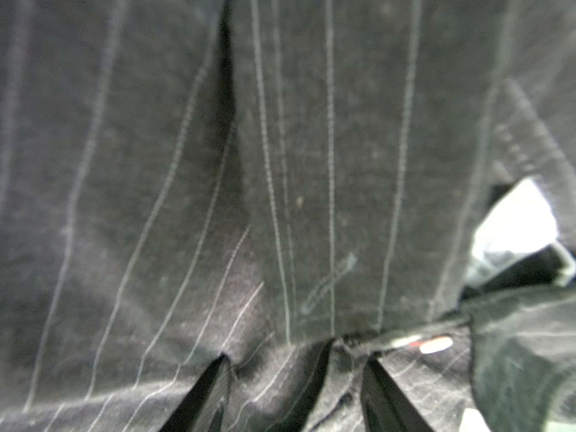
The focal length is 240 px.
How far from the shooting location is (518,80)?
6.0cm

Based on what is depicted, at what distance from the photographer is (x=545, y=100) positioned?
63 millimetres

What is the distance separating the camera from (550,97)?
0.062 m

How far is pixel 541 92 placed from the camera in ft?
0.204

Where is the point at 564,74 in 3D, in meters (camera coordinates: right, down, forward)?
(0.069, -0.033, 0.060)

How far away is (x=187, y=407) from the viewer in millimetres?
63

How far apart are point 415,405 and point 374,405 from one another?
0.109m

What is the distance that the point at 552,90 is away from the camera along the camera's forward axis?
62 millimetres

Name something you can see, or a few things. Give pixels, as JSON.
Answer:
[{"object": "light button", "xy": [434, 344]}, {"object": "striped shirt", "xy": [287, 150]}]

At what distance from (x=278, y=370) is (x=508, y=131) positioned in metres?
0.126

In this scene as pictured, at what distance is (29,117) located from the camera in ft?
0.165

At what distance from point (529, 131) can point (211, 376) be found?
0.114m

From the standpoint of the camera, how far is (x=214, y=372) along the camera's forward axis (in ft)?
0.251

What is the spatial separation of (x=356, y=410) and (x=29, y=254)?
166mm

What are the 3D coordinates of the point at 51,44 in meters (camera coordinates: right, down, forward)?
(-0.045, -0.030, 0.047)
